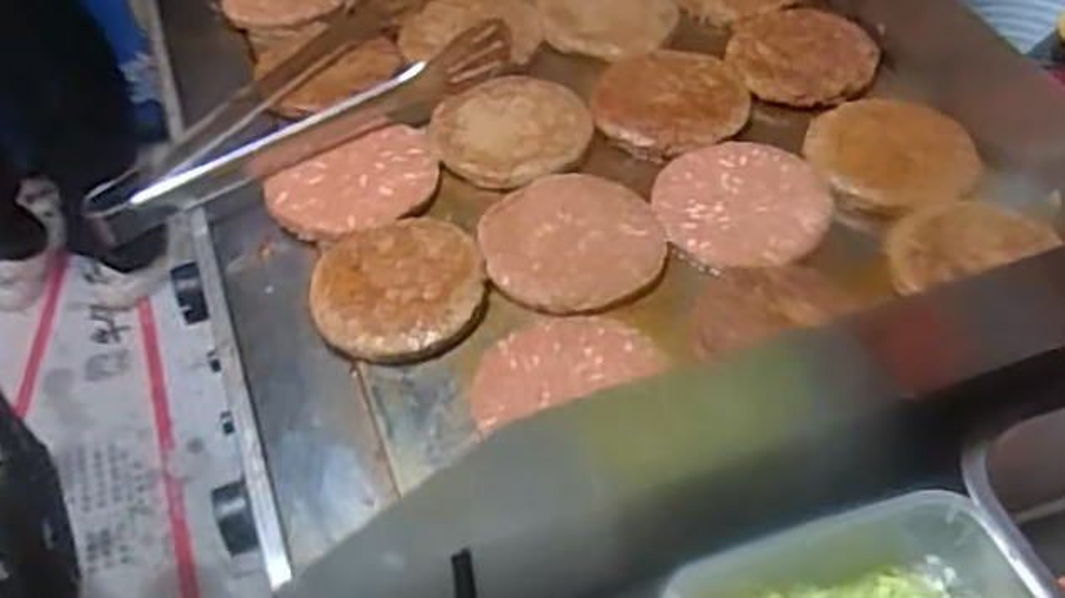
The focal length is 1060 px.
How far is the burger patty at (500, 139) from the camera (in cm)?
68.2
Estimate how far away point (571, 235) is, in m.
0.613
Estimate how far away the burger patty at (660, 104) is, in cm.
69.6
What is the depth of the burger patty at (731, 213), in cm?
63.4
